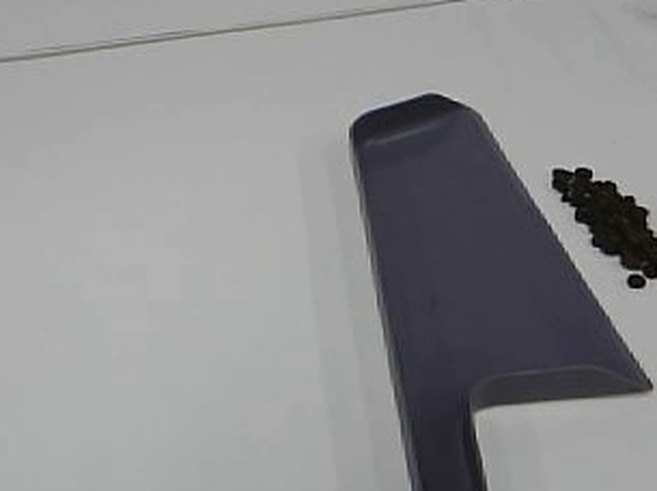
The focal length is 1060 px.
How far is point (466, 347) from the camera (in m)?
0.51
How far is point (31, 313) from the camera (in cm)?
54.3
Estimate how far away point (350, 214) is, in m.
0.58
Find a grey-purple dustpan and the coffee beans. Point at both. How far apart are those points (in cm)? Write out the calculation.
Grey-purple dustpan: pixel (468, 281), depth ≈ 53.8 cm
Coffee beans: pixel (612, 225), depth ≈ 56.5 cm
Difference in the image plane ≈ 8.7 cm
Depth difference = 56.5 − 53.8 = 2.7 cm
Distance = √(difference in the image plane² + depth difference²) = √(8.7² + 2.7²) = 9.1 cm
